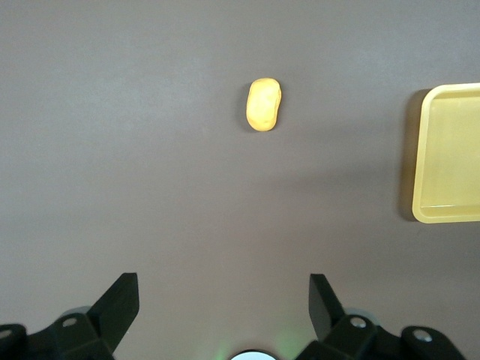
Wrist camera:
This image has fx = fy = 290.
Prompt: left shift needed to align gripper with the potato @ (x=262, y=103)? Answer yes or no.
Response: No

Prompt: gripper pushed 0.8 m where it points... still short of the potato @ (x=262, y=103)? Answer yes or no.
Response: No

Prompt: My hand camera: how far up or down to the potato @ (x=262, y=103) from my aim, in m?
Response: up: 0.169

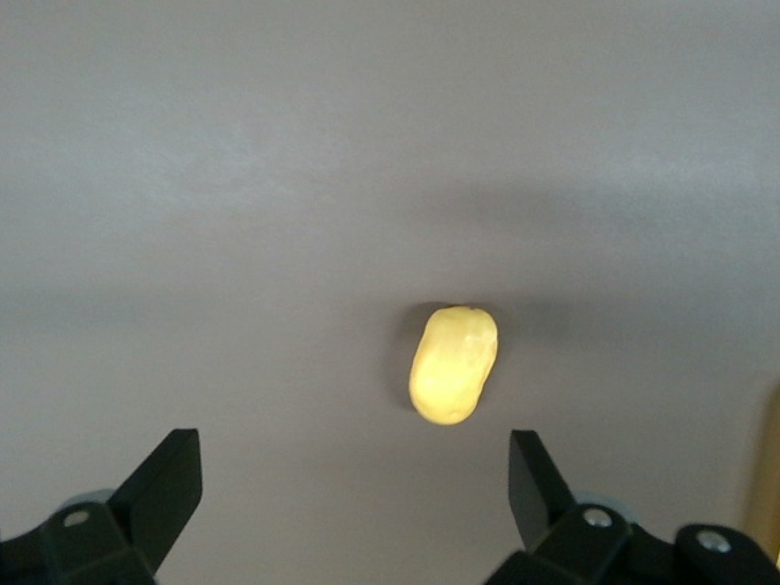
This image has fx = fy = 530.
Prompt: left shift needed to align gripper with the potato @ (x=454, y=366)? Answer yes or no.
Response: No

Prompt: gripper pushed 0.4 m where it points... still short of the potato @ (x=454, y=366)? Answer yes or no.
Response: No

